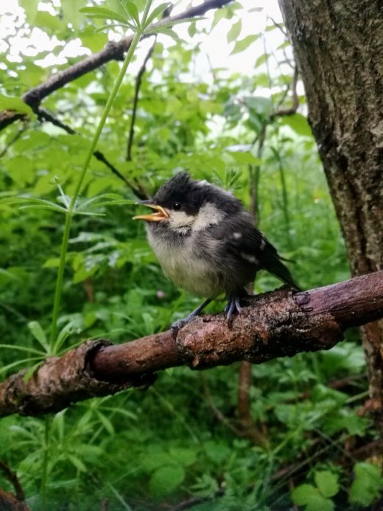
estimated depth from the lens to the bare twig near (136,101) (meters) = 0.471
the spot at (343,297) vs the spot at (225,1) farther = spot at (225,1)
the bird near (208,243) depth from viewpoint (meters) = 0.360
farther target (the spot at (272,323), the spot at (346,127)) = spot at (346,127)
